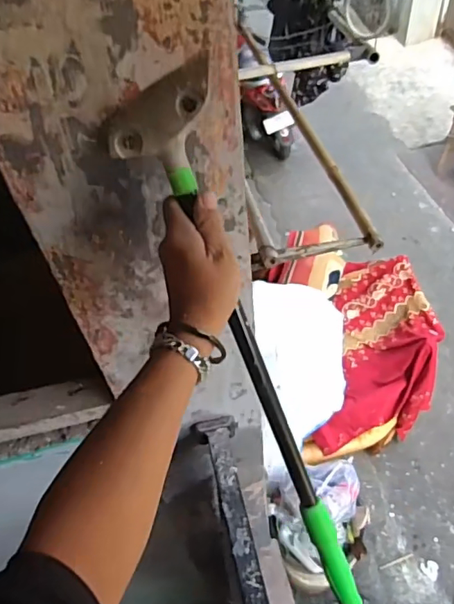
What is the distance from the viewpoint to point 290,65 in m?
1.385

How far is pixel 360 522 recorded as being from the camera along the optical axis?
169.9 centimetres

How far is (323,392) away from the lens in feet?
6.514

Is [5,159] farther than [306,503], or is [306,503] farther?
[306,503]

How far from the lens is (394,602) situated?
2.279 metres

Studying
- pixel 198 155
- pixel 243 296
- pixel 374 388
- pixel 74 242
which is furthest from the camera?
pixel 374 388

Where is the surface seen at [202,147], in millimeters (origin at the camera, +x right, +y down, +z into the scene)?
(-22, -142, 479)

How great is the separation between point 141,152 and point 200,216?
75mm

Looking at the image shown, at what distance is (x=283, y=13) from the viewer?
6.632 feet

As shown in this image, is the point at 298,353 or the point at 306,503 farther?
the point at 298,353

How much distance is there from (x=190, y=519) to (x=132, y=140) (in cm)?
104.9

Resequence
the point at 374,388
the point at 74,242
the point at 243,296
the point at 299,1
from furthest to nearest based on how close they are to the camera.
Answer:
1. the point at 374,388
2. the point at 299,1
3. the point at 243,296
4. the point at 74,242

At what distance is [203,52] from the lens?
41.8 cm

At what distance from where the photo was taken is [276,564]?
1426 millimetres

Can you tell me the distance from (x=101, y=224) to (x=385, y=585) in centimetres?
243.9

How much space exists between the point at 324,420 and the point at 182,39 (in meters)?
1.756

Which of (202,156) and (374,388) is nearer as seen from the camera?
(202,156)

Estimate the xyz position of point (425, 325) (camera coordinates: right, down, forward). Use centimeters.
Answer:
(86.6, 10.2, 218.5)

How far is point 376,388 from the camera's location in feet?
7.249

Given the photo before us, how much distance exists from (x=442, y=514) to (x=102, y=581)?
2.623m

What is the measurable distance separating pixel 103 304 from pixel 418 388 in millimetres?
1850

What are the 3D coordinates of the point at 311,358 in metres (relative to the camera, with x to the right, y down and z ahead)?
(0.339, 0.227, 2.019)

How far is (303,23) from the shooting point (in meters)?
1.759
